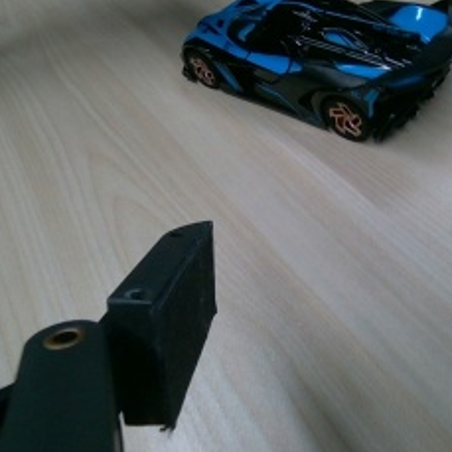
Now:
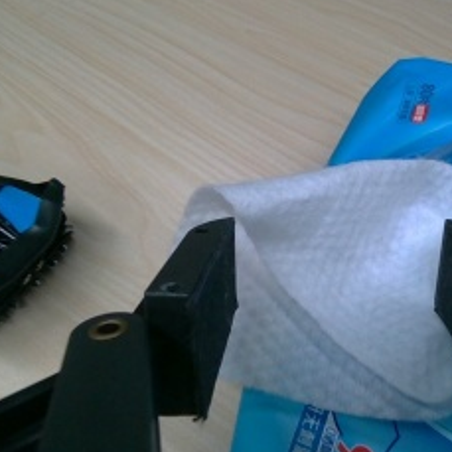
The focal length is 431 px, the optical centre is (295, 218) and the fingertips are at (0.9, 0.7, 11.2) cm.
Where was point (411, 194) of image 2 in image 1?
out of view
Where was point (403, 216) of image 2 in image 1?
out of view
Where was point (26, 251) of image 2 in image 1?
[447, 46]
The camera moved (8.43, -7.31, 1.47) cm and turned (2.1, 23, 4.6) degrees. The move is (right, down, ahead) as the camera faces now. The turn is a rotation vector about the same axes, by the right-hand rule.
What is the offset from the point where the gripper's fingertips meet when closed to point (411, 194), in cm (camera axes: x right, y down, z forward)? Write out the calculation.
Match in image 1: out of view, so can't triangulate
Depth by eye ≈ 12.4 cm
Right of the camera = (x - centre x) × depth / focal length = (411 - 295) × 12.4 / 431 = 3.3 cm
Down from the camera = (y - centre y) × depth / focal length = (194 - 218) × 12.4 / 431 = -0.7 cm
From the fingertips = (right, down, depth) - fingertips = (3.3, -0.7, 12.4) - (0.9, 0.7, 11.2) = (2.4, -1.4, 1.2) cm
Would the fingertips close on that exact spot? no
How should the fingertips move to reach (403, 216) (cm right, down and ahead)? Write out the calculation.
Match in image 1: out of view, so can't triangulate
Depth by eye ≈ 12.1 cm
Right of the camera = (x - centre x) × depth / focal length = (403 - 295) × 12.1 / 431 = 3.0 cm
Down from the camera = (y - centre y) × depth / focal length = (216 - 218) × 12.1 / 431 = -0.1 cm
From the fingertips = (right, down, depth) - fingertips = (3.0, -0.1, 12.1) - (0.9, 0.7, 11.2) = (2.1, -0.8, 0.9) cm
Would the fingertips close on that exact spot? maybe
